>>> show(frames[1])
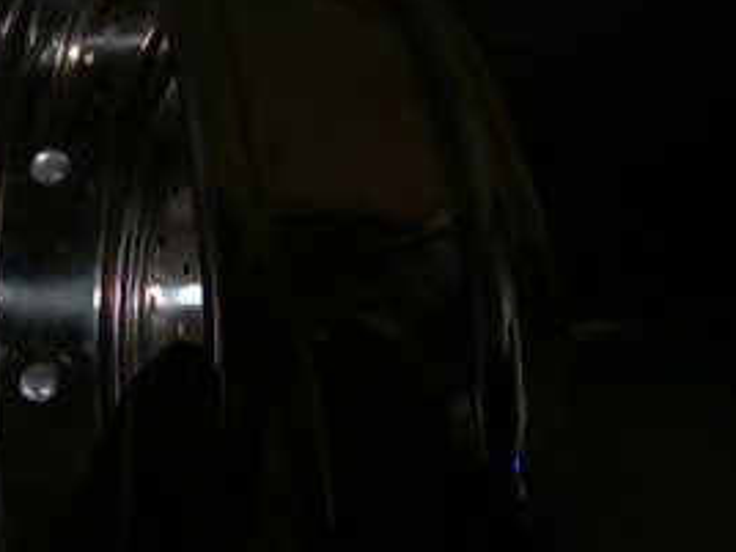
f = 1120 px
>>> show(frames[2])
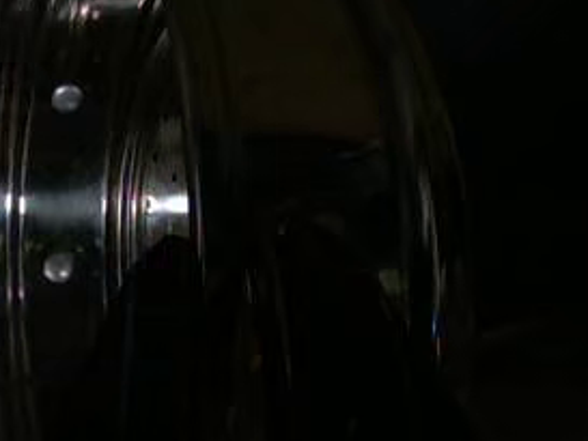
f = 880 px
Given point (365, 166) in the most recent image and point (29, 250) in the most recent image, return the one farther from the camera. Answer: Point (29, 250) in the most recent image
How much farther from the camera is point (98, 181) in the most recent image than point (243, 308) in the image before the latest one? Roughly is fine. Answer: 12 centimetres
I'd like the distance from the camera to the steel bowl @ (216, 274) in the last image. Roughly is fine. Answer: 9 centimetres
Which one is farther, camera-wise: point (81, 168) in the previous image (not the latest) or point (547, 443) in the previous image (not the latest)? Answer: Point (81, 168) in the previous image (not the latest)
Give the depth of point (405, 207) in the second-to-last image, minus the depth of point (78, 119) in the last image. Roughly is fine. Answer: -10 centimetres
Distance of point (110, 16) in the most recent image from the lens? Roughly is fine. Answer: 20 centimetres
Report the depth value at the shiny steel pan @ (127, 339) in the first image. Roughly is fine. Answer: 22 centimetres
